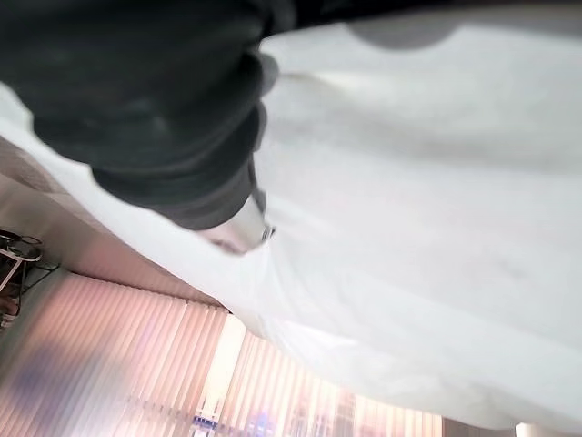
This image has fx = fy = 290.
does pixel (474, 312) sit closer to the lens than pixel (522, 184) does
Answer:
No.
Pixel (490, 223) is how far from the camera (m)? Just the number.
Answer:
0.104
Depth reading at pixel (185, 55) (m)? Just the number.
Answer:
0.061
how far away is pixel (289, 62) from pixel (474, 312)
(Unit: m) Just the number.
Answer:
0.132
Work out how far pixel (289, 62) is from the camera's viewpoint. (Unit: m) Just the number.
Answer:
0.086
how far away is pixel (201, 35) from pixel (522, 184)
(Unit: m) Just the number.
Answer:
0.102
